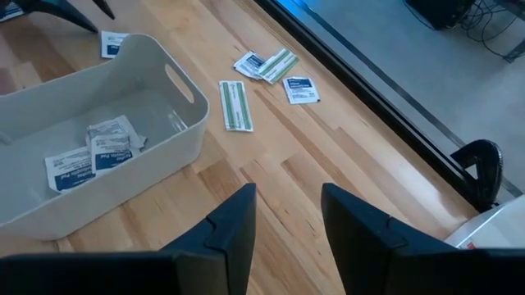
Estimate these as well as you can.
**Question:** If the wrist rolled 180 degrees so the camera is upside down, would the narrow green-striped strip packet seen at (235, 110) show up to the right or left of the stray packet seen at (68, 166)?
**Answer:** left

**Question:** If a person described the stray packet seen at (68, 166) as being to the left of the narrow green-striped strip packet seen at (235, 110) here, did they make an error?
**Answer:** no

